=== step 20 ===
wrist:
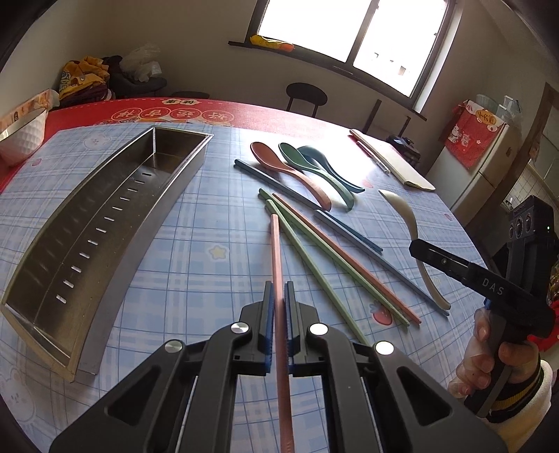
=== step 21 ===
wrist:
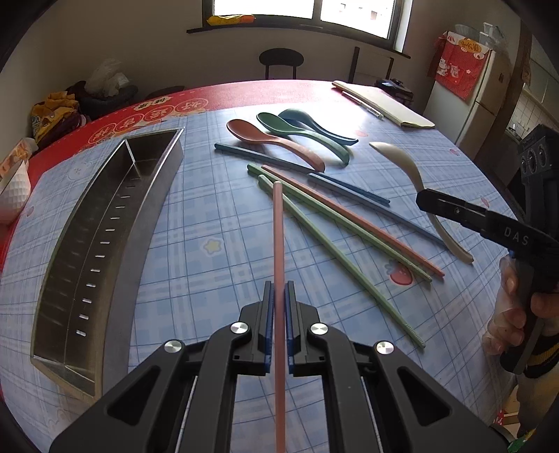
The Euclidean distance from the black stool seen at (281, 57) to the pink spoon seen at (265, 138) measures 105.3 cm.
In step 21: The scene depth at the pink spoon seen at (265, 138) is 25.8 cm.
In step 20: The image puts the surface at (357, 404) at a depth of 4.2 cm.
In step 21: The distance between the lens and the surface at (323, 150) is 27.1 cm.
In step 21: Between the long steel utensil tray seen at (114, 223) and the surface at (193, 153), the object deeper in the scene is the surface at (193, 153).
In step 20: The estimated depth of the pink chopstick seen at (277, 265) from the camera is 14.3 cm.
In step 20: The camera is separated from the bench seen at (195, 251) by 17.6 cm.
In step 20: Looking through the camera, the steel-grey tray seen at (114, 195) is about 18.6 cm away.
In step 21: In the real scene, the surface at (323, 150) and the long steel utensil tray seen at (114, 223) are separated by 27.1 cm, point to point.
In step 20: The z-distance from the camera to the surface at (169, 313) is 13.3 cm.
